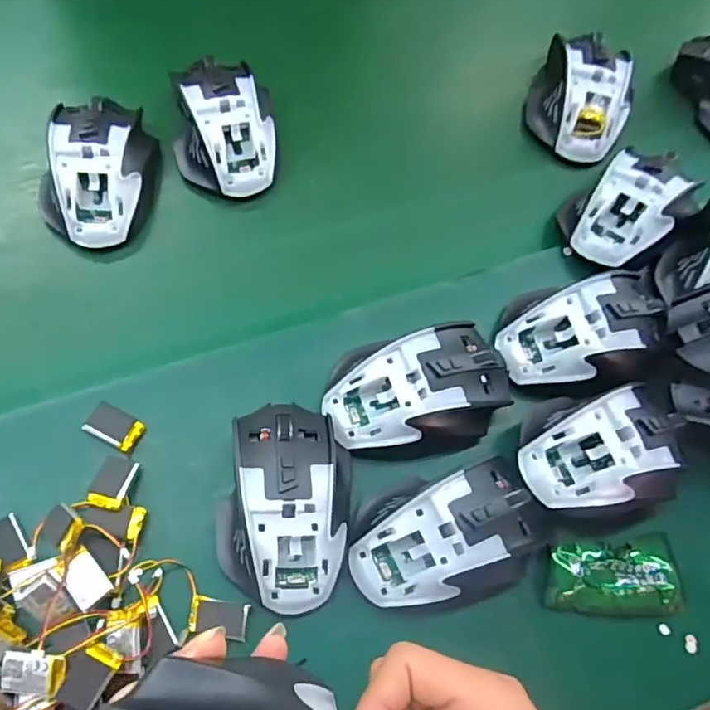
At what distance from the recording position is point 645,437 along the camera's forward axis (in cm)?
34.1

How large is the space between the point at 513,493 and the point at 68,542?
0.248 m

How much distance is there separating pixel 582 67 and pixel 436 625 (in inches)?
16.83

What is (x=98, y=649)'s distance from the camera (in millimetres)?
254

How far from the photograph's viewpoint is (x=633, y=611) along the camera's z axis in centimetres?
33.9

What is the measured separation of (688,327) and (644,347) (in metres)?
0.026

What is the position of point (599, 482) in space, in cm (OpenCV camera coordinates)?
(13.2, 7.5, 33.2)

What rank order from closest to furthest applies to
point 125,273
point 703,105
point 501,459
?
point 501,459 → point 125,273 → point 703,105

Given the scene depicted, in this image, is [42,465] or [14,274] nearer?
[42,465]

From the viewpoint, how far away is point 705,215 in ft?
1.524

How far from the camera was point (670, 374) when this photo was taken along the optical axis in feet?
1.327

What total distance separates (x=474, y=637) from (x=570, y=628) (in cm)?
6.0

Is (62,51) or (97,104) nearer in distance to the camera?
(97,104)

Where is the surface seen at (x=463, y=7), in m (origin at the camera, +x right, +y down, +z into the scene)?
(0.163, -0.554, 1.112)

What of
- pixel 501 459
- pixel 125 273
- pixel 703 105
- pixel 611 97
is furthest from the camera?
pixel 703 105

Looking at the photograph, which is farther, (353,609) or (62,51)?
(62,51)

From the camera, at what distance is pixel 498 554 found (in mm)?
311

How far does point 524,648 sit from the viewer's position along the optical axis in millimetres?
326

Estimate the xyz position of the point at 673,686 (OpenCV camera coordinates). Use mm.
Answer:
(184, 198, 337)

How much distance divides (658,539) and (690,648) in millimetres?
64

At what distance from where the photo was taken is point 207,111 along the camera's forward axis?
424 millimetres

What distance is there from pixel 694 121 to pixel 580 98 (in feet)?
0.447

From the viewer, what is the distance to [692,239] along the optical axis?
0.457 meters
